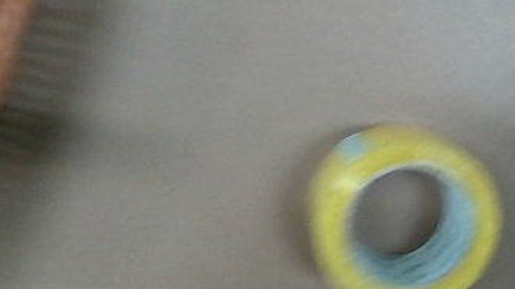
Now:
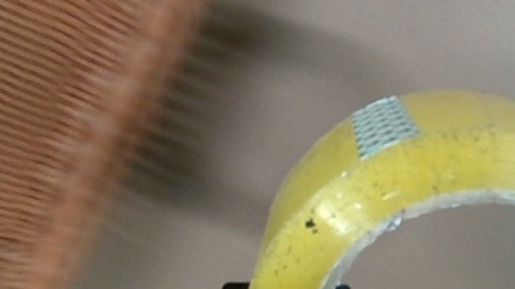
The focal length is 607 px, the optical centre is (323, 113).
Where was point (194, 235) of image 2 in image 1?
[65, 188]
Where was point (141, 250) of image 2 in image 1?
[18, 209]
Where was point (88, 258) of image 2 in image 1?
out of view
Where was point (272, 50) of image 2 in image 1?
[111, 19]
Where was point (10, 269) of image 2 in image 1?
out of view
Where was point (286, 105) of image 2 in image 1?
[129, 64]
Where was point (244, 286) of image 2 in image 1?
on the gripper
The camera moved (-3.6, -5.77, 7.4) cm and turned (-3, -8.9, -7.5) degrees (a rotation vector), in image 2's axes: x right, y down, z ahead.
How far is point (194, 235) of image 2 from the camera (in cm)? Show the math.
In image 1: (65, 188)
Lens distortion: small
Corrected for the turn = (65, 188) rotated by (3, 8.9, 7.5) degrees = (166, 126)
Shift in y = 126 - 235 = -109 px
Pixels from centre = 126 - 113 = 13 px
Depth = (focal length · move down - pixels from centre · move ahead) / shift = (607 · (-5.77) - 13 · 7.4) / (-109) = (-3502.39 - 96.2) / (-109) = -3598.59 / (-109) = 33.0 cm
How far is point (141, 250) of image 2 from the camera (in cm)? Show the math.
In image 1: (18, 209)
Lens distortion: small
Corrected for the turn = (18, 209) rotated by (3, 8.9, 7.5) degrees = (122, 140)
Shift in y = 140 - 250 = -110 px
Pixels from centre = 140 - 113 = 27 px
Depth = (focal length · move down - pixels from centre · move ahead) / shift = (607 · (-5.77) - 27 · 7.4) / (-110) = (-3502.39 - 199.8) / (-110) = -3702.19 / (-110) = 33.7 cm
